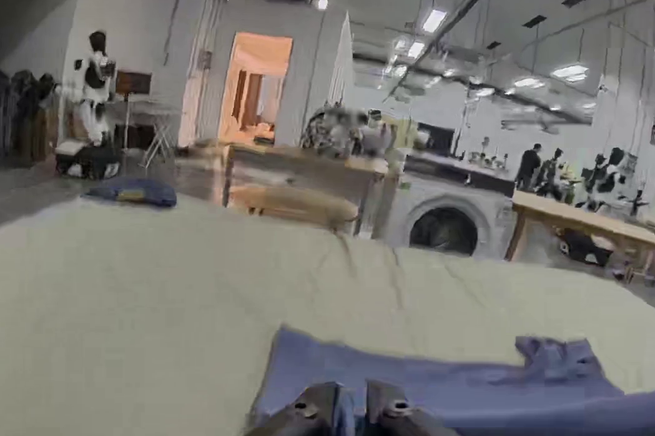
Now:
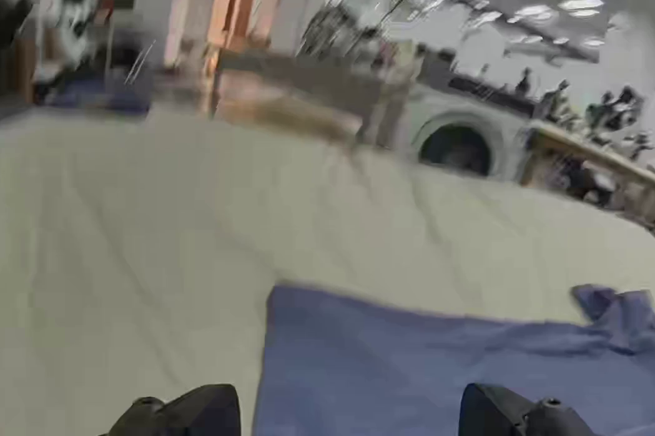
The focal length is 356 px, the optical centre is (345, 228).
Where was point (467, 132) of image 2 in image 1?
[454, 214]
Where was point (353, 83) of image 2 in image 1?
[349, 172]
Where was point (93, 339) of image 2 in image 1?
[153, 361]
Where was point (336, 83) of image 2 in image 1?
[335, 171]
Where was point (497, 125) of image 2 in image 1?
[480, 206]
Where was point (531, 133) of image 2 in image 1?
[513, 209]
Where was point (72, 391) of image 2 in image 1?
[139, 390]
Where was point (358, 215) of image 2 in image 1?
[341, 289]
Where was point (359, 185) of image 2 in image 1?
[345, 266]
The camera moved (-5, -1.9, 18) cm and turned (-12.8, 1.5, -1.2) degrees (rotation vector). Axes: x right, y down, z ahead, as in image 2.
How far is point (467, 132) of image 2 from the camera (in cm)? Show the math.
Same point in image 1: (454, 214)
Lens distortion: too large to triangulate
Depth by eye ≈ 146.6 cm
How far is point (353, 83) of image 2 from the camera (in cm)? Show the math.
Same point in image 1: (349, 172)
Lens distortion: too large to triangulate
Depth by eye ≈ 144.4 cm
